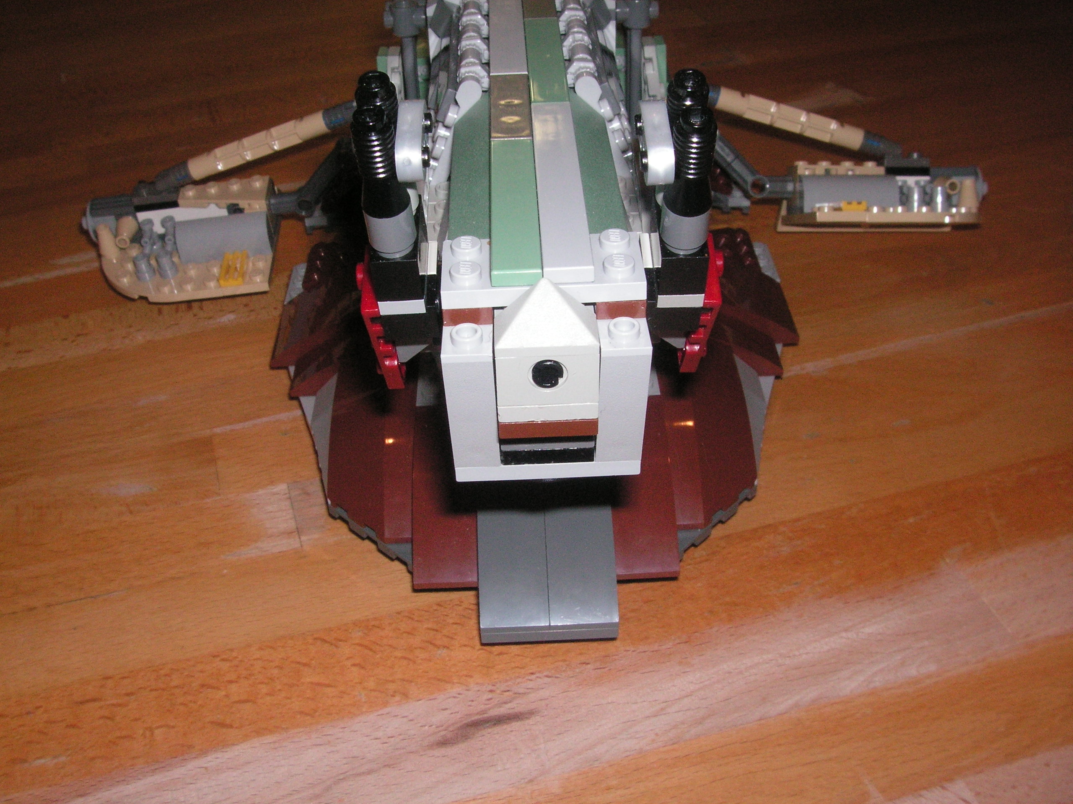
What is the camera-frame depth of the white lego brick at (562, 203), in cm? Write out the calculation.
Edge pixels: (555, 101), (569, 282)
Real size across the view ≈ 3.2 cm
Apparent size = √((569 − 555)² + (282 − 101)²) = 182 px
Focal length ≈ 1180 px
Distance = focal length × real size / apparent size = 1180 × 3.2 / 182 = 20.7 cm
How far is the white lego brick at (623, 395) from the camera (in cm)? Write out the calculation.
Edge pixels: (623, 316), (621, 474)
Real size across the view ≈ 2.6 cm
Apparent size = √((623 − 621)² + (474 − 316)²) = 158 px
Distance = focal length × real size / apparent size = 1180 × 2.6 / 158 = 19.4 cm
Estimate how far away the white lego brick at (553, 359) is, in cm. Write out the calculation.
Edge pixels: (546, 278), (546, 421)
Real size across the view ≈ 2.3 cm
Apparent size = 421 − 278 = 143 px
Distance = focal length × real size / apparent size = 1180 × 2.3 / 143 = 19.0 cm
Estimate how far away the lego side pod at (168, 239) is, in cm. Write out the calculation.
Edge pixels: (98, 250), (278, 225)
Real size across the view ≈ 6.3 cm
Apparent size = √((278 − 98)² + (250 − 225)²) = 182 px
Distance = focal length × real size / apparent size = 1180 × 6.3 / 182 = 40.8 cm
